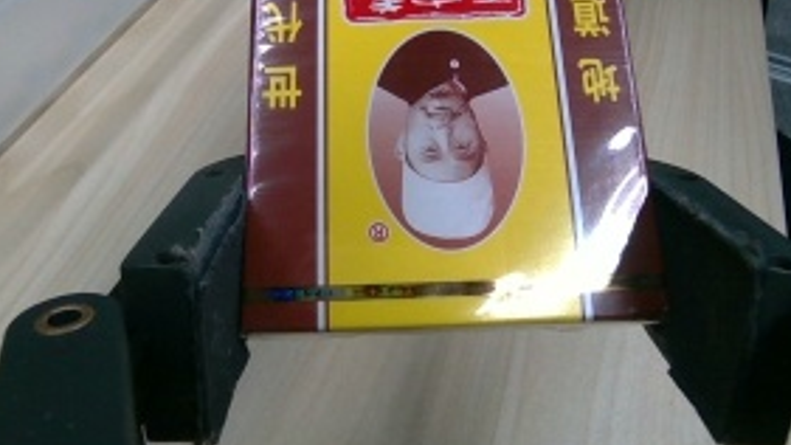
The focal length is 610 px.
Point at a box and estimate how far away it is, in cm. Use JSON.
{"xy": [448, 187], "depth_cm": 8.7}
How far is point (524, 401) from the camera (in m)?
0.169
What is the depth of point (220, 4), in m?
0.266
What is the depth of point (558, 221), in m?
0.086
